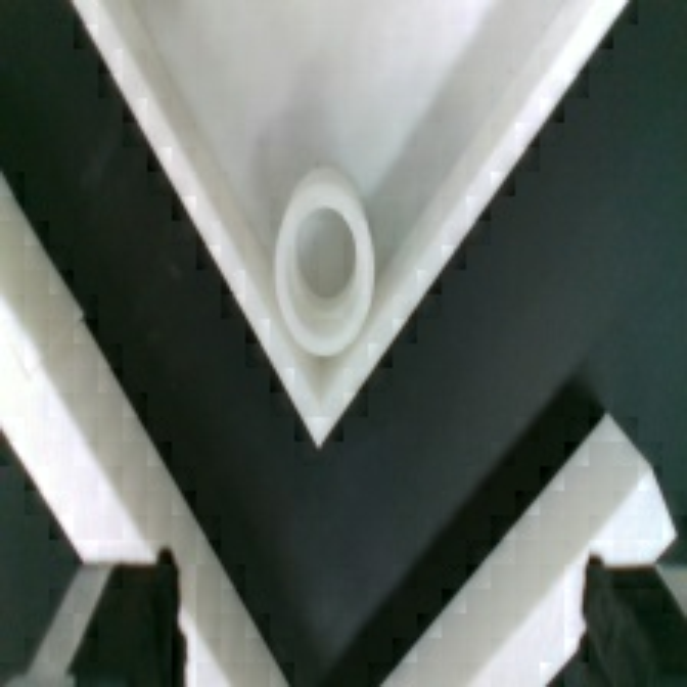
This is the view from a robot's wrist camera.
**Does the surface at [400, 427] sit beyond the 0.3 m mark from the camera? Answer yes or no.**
no

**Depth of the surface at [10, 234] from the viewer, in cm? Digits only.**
17.0

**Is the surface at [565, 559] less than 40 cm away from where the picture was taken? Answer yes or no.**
yes

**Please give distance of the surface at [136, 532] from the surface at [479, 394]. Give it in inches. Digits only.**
5.2

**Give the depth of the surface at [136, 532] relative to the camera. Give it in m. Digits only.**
0.171

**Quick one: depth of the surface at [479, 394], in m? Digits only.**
0.197

